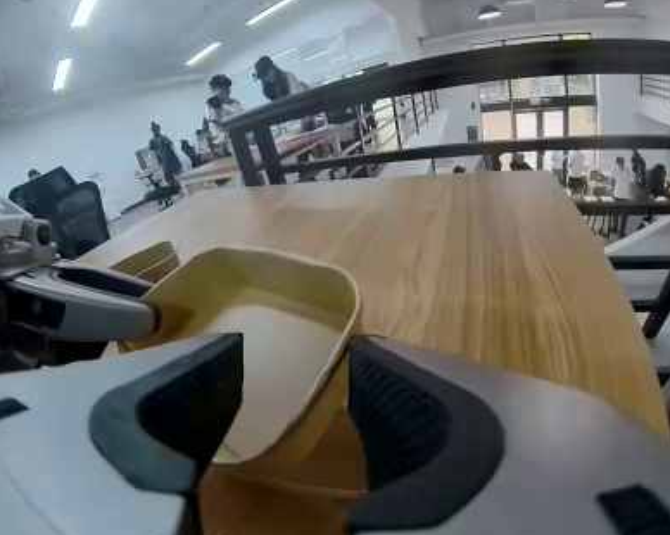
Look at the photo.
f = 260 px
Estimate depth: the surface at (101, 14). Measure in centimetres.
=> 173.9 cm
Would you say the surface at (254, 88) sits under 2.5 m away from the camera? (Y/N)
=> N
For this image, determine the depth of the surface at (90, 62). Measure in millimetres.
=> 2700 mm
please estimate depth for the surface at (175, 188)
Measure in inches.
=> 139.0 in
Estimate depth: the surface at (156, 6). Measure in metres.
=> 2.273 m
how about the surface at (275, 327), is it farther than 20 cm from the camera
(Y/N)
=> N
